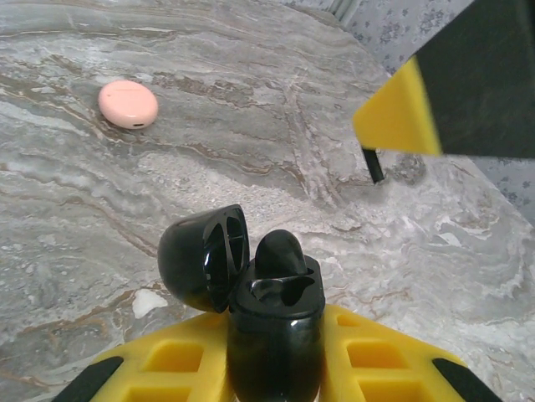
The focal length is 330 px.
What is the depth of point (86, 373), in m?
0.06
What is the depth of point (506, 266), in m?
0.43
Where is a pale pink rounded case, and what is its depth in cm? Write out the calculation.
Pixel: (127, 104)
Edge pixels: (99, 104), (157, 104)
Apparent size = 157 - 99 = 58 px
Physical size ~ 4.8 cm
Distance from the camera = focal length * physical size / apparent size = 330 * 4.8 / 58 = 27.3 cm
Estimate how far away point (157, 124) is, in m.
0.31
